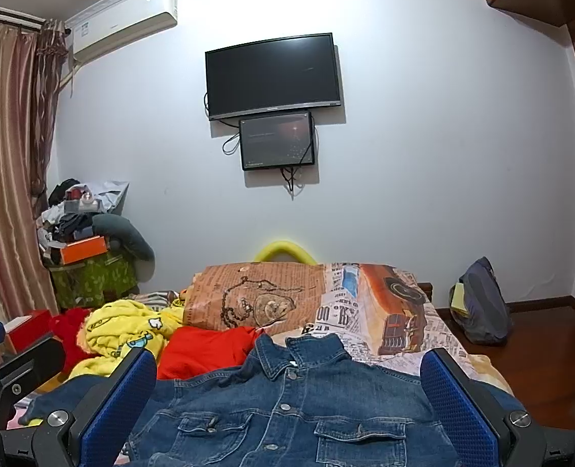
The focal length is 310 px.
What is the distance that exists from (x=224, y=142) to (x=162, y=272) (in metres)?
0.936

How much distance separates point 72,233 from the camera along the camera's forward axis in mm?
1480

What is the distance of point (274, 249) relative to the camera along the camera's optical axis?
5.890ft

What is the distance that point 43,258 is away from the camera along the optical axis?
59.25 inches

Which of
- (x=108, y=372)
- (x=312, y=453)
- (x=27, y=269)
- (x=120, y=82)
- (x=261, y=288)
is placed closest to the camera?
(x=312, y=453)

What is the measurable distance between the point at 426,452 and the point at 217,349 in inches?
19.89

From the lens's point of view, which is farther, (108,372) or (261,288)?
(261,288)

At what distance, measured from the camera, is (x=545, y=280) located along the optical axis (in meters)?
1.600

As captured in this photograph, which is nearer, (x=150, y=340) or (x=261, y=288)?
(x=150, y=340)

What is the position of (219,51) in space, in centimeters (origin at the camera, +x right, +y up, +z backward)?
(-38.0, 105.5, -156.0)

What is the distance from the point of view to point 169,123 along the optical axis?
175.6 cm

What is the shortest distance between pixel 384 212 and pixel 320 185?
0.386m

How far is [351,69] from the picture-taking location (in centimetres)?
155.7

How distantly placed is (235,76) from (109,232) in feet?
3.742

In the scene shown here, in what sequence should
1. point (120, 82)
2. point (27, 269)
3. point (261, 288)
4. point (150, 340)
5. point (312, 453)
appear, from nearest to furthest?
point (312, 453) → point (150, 340) → point (261, 288) → point (27, 269) → point (120, 82)

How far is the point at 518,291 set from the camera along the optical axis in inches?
64.91

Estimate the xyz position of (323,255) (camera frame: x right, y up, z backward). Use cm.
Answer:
(20.4, -12.7, -179.3)

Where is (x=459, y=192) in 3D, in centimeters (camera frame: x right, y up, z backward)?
(98.2, 25.4, -160.3)

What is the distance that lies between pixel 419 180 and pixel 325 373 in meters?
1.396

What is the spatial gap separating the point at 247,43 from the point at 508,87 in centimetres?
157.0

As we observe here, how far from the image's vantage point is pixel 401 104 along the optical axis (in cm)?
155.8

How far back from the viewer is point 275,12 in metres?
1.530
